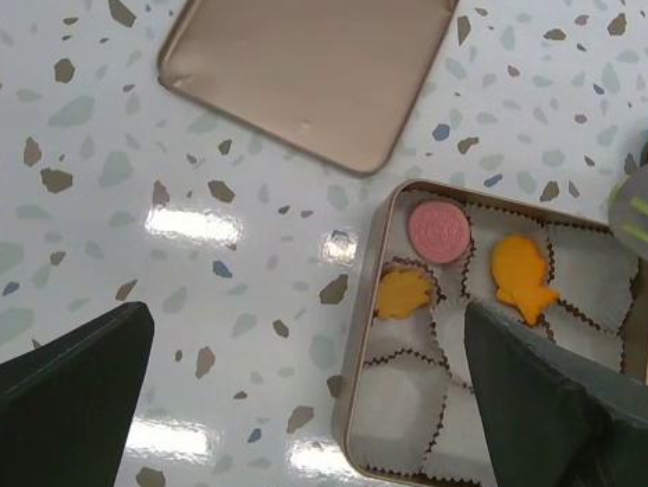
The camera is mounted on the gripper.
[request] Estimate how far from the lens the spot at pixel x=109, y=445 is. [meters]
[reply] Somewhere near 0.121 meters.
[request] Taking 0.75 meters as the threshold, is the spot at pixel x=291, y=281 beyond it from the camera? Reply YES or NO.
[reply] NO.
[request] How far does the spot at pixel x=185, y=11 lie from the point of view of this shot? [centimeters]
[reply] Close to 40.2 centimeters.
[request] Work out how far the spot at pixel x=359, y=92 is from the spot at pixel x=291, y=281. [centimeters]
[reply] About 15.1 centimeters apart.
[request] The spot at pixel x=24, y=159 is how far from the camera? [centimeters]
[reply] Depth: 37.7 centimeters.
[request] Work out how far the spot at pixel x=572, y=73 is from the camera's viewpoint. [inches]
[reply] Looks like 16.9 inches.
